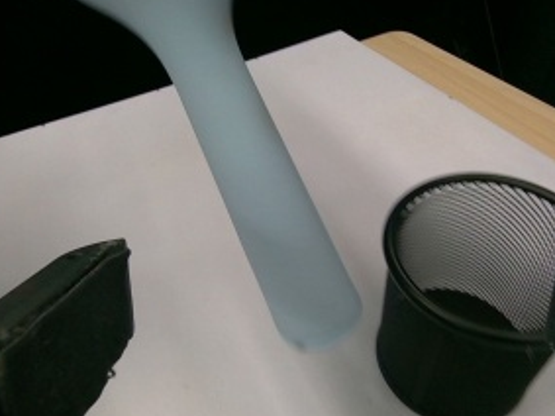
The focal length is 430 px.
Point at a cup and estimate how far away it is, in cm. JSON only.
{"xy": [479, 232], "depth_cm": 21.9}
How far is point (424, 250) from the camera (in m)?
0.227
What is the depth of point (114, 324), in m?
0.081
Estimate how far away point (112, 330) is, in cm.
8.1
